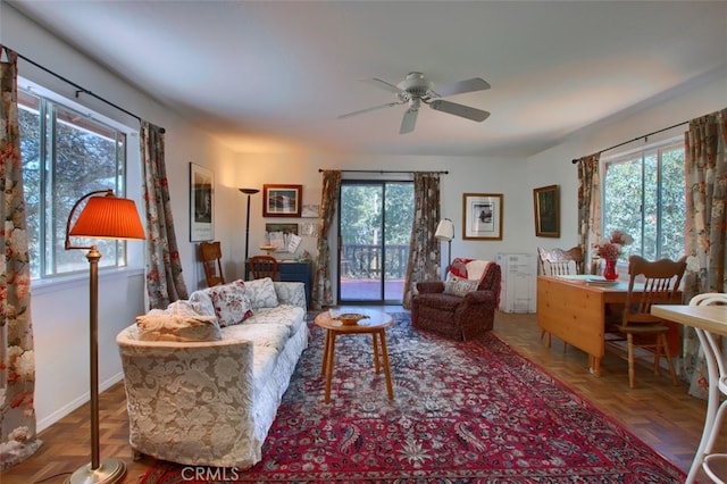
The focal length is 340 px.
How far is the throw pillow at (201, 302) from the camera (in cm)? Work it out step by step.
Edge pixels: (207, 288), (214, 316)
Physical size: about 22.8 cm
Size in pixels = sqrt((214 - 207)^2 + (316 - 288)^2) = 29 px
Distance from the camera = focal length * physical size / size in pixels = 340 * 22.8 / 29 = 267.3 cm
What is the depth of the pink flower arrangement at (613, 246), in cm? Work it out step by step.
Edge pixels: (599, 257), (628, 234)
Physical size: about 32.9 cm
Size in pixels = sqrt((628 - 599)^2 + (257 - 234)^2) = 37 px
Distance from the camera = focal length * physical size / size in pixels = 340 * 32.9 / 37 = 302.3 cm
